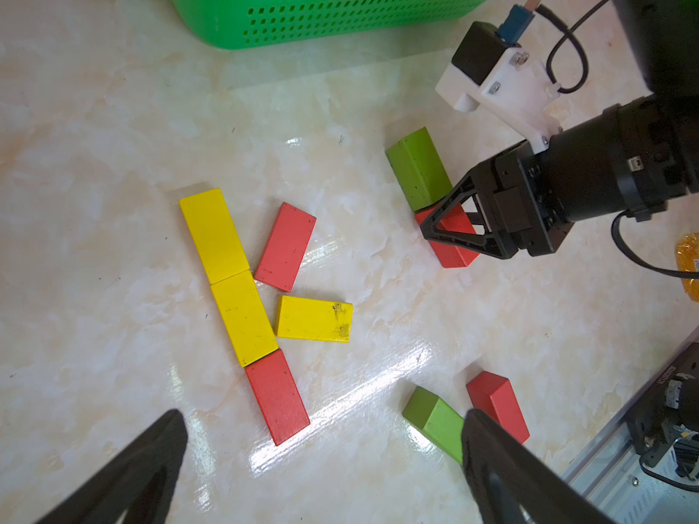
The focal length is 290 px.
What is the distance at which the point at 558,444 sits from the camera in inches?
13.93

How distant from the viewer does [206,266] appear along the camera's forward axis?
7.83 inches

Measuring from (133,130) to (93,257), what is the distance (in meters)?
0.089

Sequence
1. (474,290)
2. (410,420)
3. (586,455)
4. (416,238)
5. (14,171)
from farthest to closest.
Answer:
(586,455)
(474,290)
(416,238)
(410,420)
(14,171)

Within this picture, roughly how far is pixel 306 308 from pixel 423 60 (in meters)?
0.267

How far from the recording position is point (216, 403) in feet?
0.686

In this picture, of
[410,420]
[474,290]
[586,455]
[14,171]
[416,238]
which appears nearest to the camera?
[14,171]

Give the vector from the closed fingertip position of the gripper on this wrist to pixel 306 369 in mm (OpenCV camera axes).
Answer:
(-28, 33, 143)

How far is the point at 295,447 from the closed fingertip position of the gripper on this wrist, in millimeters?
166

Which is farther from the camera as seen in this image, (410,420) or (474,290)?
(474,290)

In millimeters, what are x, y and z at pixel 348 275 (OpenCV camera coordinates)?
(-2, 11, 259)

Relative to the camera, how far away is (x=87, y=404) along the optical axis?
0.584 ft

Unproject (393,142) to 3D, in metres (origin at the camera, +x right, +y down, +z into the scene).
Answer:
(0.041, -0.108, 0.286)

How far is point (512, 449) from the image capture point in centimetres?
7.9

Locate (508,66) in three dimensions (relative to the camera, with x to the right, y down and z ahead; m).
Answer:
(0.108, -0.126, 0.208)

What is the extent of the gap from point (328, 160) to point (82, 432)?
254 millimetres

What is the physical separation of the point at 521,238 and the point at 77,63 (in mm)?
324

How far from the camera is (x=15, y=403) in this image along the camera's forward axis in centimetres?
16.4

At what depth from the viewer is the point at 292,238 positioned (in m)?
0.226

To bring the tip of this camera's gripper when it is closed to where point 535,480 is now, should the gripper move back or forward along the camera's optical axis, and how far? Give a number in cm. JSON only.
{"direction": "back", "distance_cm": 2.6}

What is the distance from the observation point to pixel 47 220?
174 millimetres

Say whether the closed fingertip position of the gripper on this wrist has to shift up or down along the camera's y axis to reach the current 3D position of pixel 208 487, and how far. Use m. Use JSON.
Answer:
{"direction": "down", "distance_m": 0.103}

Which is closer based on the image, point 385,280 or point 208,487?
point 208,487

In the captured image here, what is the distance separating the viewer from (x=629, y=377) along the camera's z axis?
16.32 inches

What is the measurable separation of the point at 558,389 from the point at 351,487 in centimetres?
26.5

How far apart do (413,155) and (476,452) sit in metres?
0.220

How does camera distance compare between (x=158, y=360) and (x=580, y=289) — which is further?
(x=580, y=289)
